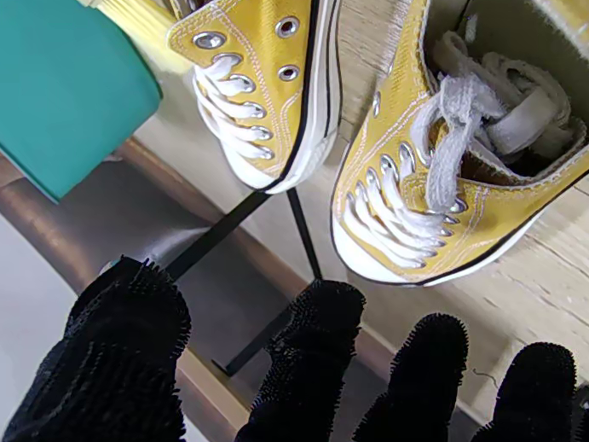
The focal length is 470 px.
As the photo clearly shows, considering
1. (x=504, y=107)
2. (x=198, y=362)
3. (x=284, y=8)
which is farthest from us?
(x=198, y=362)

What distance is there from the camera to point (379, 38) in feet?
0.67

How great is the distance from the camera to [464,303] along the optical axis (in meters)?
0.30

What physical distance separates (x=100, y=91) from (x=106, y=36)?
0.155ft

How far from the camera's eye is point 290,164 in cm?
27.0

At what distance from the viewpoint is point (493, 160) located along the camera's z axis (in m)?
0.12

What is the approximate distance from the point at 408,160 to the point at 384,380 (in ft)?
1.36

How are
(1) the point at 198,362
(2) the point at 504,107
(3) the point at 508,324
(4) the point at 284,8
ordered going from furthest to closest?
(1) the point at 198,362 > (3) the point at 508,324 > (4) the point at 284,8 > (2) the point at 504,107

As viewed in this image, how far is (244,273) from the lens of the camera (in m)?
0.61

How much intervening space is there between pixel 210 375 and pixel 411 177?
1.568ft

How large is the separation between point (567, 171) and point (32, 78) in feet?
1.41

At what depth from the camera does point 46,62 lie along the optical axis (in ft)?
1.38

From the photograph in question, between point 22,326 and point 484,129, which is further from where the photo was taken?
point 22,326

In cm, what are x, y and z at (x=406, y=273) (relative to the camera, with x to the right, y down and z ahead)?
(5.6, 2.6, 22.8)

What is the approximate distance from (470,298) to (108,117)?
14.15 inches

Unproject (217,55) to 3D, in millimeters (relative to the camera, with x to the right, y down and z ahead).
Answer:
(-29, -63, 192)

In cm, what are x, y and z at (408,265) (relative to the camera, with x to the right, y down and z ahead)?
(5.5, 2.2, 22.0)

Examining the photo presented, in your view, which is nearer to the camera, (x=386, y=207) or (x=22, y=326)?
(x=386, y=207)

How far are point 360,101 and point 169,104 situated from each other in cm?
32.5

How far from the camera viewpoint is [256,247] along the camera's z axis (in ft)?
2.06

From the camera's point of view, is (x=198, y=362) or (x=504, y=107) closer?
(x=504, y=107)

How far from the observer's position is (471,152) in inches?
4.69

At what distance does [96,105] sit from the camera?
1.476 ft
